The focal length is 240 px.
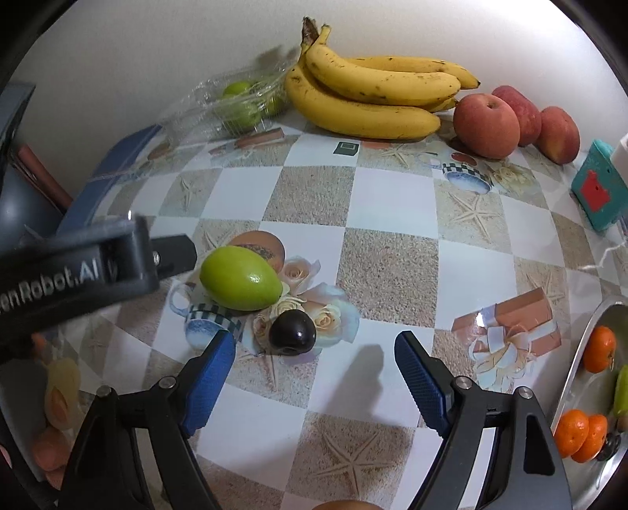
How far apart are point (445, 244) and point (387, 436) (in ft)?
0.423

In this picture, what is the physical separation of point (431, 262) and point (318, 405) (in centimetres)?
11.4

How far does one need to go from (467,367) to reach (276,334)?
0.117m

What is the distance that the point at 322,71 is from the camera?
0.176 metres

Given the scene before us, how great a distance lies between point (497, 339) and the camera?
0.116 meters

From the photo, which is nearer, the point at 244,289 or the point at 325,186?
the point at 244,289

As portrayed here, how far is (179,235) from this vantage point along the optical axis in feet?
0.343

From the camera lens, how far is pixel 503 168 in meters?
0.169

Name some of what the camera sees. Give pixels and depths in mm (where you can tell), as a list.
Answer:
- dark plum (293, 332): 126 mm
- bowl (580, 355)
- yellow bananas (369, 98): 177 mm

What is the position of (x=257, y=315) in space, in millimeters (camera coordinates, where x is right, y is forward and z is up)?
(-37, 154, -30)

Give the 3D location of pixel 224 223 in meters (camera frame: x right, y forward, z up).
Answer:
(-0.075, 0.192, 0.040)

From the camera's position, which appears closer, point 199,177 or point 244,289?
point 244,289

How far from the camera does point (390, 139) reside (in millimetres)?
204

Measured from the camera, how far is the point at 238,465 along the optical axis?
4.37 inches

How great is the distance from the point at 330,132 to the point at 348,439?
0.266m

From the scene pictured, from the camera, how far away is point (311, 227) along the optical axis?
0.173 m

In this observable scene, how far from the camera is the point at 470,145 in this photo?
175mm

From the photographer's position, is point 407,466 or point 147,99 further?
point 147,99
